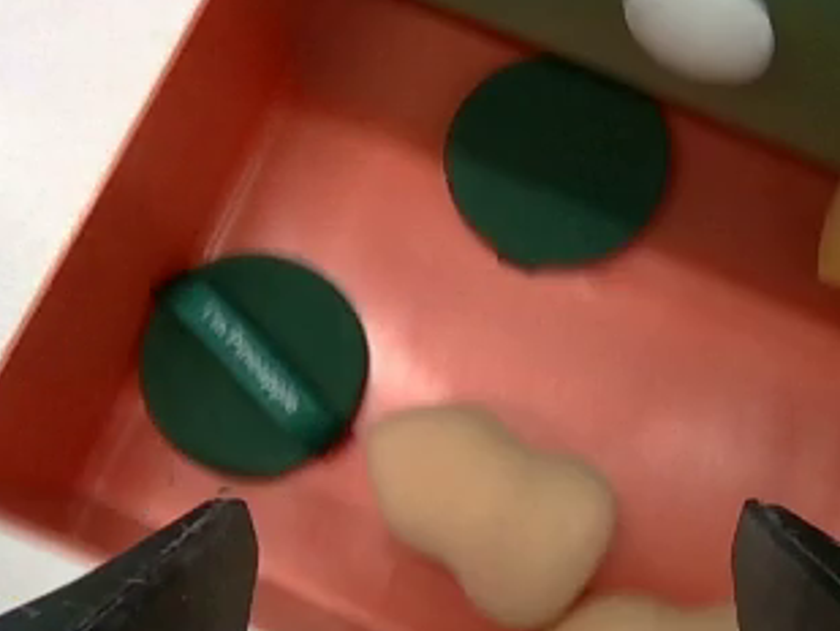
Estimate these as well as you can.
Prompt: Which edge of the photo, right or left, is the orange drawer at pixel (x=694, y=363) nearer to?
Response: right

Prompt: To tow the dark green round disc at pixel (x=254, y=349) toward the nearer side edge of the picture, do you pull it right?
Response: no

Prompt: If this image were displayed mirrored, would the dark green round disc show up on the right or left half?
Response: right

